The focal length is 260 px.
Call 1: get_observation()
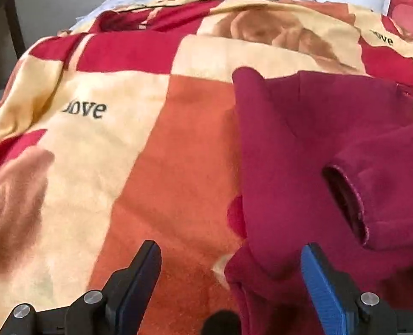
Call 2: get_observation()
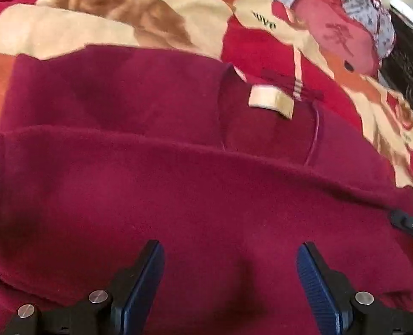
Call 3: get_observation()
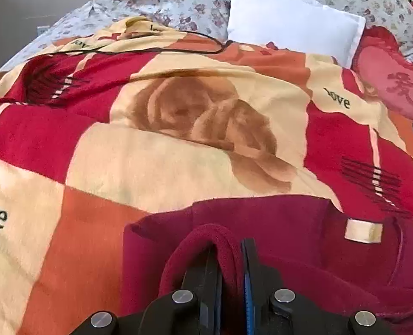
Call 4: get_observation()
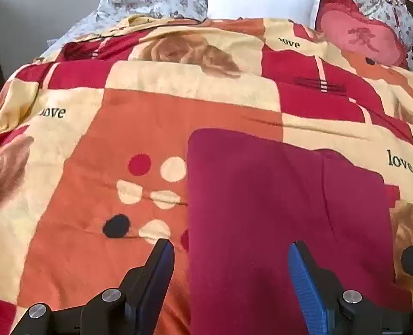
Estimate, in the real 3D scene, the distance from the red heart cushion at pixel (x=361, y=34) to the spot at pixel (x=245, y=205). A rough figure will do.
931 millimeters.
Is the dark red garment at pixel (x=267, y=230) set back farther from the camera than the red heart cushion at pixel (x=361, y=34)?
No.
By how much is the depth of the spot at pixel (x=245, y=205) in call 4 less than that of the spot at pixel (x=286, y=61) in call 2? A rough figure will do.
182 millimeters.
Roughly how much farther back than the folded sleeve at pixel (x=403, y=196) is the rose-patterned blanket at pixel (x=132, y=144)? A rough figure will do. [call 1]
53 millimeters.
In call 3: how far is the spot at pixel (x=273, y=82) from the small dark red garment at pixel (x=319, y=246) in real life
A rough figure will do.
240 millimeters.
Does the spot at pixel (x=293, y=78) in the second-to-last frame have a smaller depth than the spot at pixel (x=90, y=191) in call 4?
No.
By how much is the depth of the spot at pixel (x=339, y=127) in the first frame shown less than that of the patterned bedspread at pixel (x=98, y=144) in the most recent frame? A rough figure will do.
108 millimeters.
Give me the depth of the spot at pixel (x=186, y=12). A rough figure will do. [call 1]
350 millimeters.
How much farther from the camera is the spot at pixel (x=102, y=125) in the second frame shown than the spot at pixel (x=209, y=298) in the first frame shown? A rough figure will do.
26 millimeters.
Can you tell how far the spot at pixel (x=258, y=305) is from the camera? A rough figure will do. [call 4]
155 millimeters.
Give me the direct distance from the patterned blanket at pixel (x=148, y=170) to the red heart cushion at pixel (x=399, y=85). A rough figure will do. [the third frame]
813 millimeters.
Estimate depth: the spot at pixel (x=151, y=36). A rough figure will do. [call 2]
224 millimeters.
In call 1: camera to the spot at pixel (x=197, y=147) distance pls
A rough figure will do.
210 millimeters.
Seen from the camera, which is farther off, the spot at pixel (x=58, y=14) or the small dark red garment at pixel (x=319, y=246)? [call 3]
The spot at pixel (x=58, y=14).
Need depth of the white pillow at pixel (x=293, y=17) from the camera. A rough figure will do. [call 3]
595 millimeters.
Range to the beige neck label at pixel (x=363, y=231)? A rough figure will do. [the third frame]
200 millimeters.
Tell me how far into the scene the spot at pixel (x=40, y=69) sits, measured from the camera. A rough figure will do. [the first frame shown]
250 millimeters.
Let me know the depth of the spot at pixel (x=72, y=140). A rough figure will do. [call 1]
202 millimeters.
